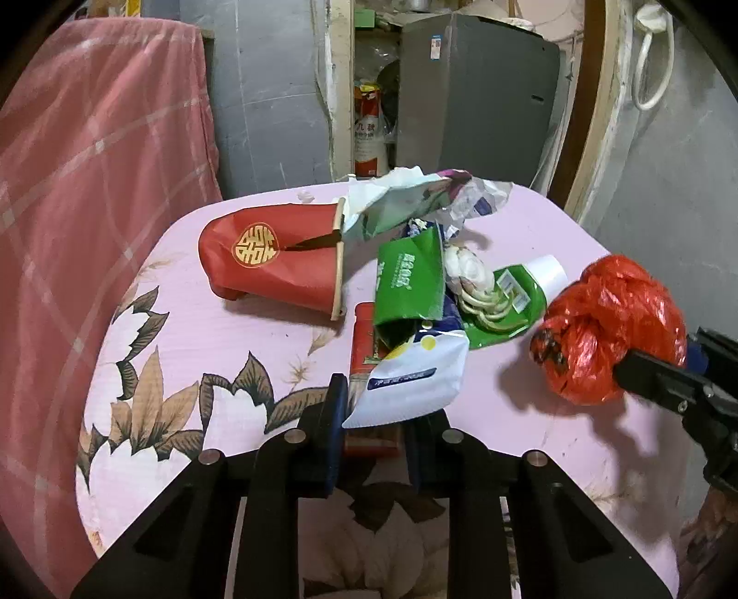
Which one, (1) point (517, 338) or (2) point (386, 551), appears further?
(1) point (517, 338)

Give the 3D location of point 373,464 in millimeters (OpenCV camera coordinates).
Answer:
(1, 62, 102)

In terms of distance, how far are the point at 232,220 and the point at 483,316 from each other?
0.481 feet

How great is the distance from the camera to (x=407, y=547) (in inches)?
3.07

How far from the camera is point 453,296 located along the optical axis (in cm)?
14.4

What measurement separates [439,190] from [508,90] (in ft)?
3.181

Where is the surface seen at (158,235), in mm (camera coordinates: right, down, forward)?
(-225, -80, 232)

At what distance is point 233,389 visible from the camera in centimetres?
12.5

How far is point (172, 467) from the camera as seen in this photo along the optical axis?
0.092 meters

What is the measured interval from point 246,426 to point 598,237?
106.2cm

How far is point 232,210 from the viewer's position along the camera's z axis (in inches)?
9.64

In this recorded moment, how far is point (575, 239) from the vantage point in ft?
0.736

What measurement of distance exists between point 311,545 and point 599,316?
0.468 ft

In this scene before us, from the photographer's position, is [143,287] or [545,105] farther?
[545,105]

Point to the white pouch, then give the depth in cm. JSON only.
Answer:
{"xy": [406, 382], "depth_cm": 9.1}

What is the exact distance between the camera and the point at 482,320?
0.142 m

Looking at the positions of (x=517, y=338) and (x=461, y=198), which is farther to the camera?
(x=461, y=198)

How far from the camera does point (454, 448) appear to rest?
0.070m
